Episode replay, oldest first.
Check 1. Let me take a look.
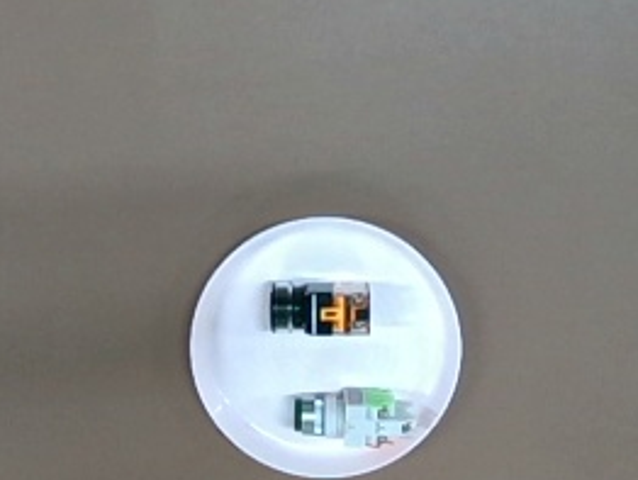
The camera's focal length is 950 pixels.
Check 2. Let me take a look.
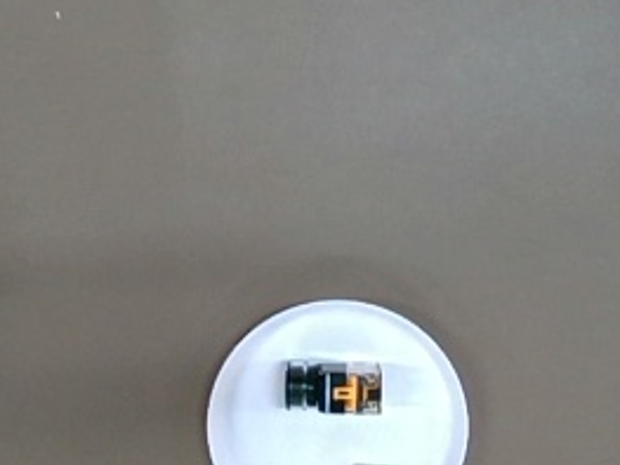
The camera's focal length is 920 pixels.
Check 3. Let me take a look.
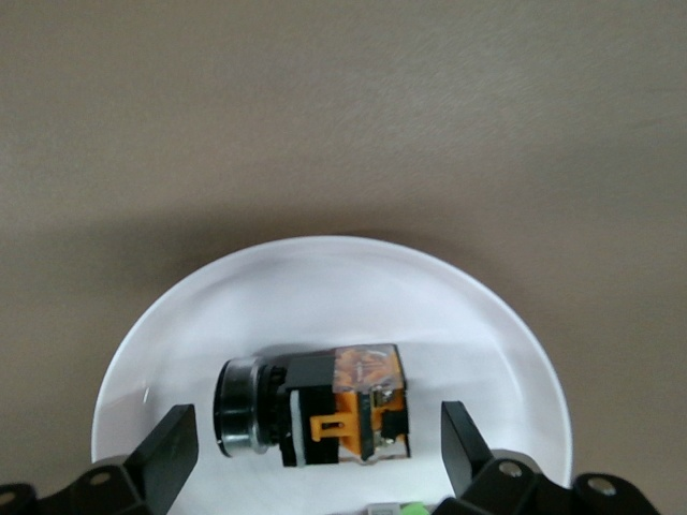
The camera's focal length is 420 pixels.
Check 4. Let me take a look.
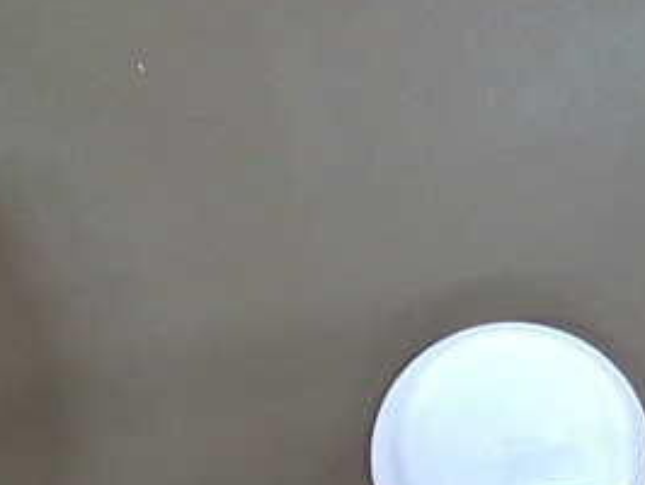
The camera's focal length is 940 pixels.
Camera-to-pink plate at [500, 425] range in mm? approx. 607 millimetres
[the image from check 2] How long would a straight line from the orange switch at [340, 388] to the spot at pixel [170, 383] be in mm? approx. 126 millimetres
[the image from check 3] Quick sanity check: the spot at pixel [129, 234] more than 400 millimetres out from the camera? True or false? false
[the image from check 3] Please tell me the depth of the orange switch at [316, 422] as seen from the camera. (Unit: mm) approx. 137 millimetres
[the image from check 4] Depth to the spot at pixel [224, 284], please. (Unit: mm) approx. 637 millimetres
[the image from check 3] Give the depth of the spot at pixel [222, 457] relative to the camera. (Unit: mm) approx. 174 millimetres
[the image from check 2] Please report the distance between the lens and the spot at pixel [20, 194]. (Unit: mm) approx. 647 millimetres
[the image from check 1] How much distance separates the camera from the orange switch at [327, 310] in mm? approx. 627 millimetres
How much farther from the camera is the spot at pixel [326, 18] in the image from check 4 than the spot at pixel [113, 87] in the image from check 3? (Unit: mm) 461 millimetres
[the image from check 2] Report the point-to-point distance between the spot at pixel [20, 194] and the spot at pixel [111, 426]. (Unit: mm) approx. 180 millimetres
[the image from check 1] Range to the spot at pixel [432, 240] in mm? approx. 646 millimetres
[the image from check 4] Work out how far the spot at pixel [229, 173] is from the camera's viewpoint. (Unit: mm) approx. 630 millimetres
